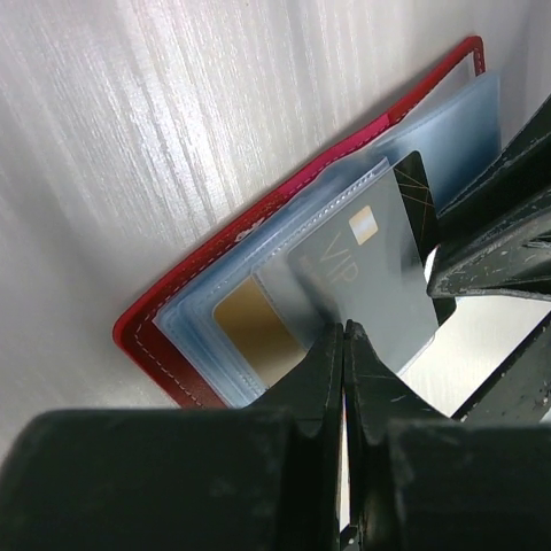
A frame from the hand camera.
- Working right-to-left across the frame, which of the pale grey credit card at (x=359, y=270) and the tan credit card at (x=245, y=315) gets handled last, the tan credit card at (x=245, y=315) or the pale grey credit card at (x=359, y=270)?
- the tan credit card
- If something is placed just right of the tan credit card at (x=245, y=315) in the picture, is it on the side of the tan credit card at (x=245, y=315) that faces the pale grey credit card at (x=359, y=270)?
- yes
